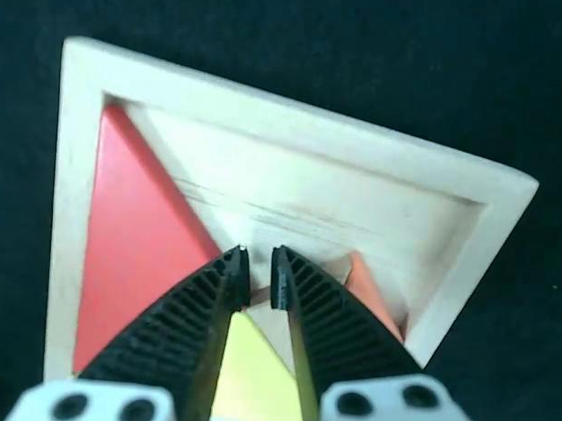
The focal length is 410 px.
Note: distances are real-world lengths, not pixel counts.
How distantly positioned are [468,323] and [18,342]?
161mm

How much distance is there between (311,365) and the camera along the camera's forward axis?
8.5 cm

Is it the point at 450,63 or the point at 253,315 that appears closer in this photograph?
the point at 450,63

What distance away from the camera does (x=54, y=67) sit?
109mm

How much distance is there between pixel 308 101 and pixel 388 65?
22mm

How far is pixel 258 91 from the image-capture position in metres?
0.11

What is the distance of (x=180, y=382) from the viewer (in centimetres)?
8.1

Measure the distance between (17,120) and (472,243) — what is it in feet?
0.44

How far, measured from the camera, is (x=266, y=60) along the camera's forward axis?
0.350 feet

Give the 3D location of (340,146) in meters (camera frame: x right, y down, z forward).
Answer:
(0.016, -0.017, 0.110)

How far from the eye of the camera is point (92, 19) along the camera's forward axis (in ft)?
0.34

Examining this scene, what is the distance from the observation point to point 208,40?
0.10 m

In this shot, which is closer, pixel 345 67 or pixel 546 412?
pixel 345 67

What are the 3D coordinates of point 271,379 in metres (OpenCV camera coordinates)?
(-0.003, 0.062, 0.153)

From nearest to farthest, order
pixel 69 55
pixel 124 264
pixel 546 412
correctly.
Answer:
pixel 69 55 < pixel 124 264 < pixel 546 412

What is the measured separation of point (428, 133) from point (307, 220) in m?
0.04

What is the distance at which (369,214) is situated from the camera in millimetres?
124
